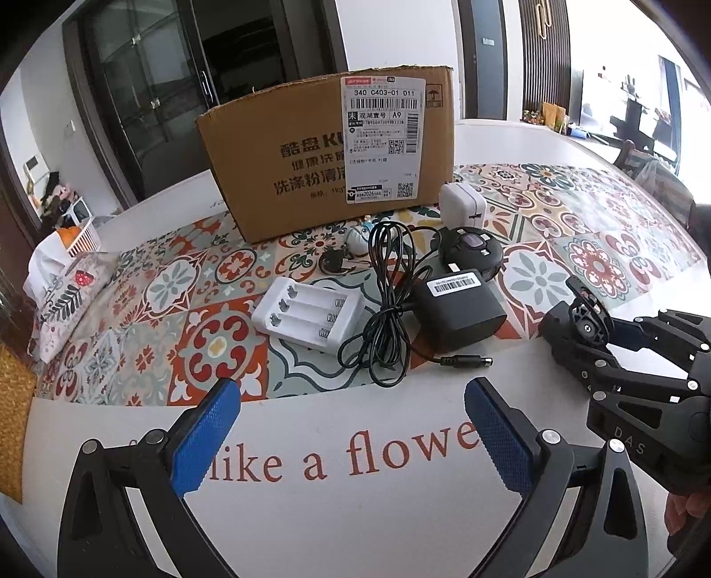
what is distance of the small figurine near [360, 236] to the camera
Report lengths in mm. 225
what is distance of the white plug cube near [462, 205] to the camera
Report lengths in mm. 208
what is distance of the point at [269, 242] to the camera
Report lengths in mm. 283
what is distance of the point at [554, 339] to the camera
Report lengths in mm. 150
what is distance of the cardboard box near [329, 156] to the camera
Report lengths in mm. 219
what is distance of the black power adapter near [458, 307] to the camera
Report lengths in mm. 155
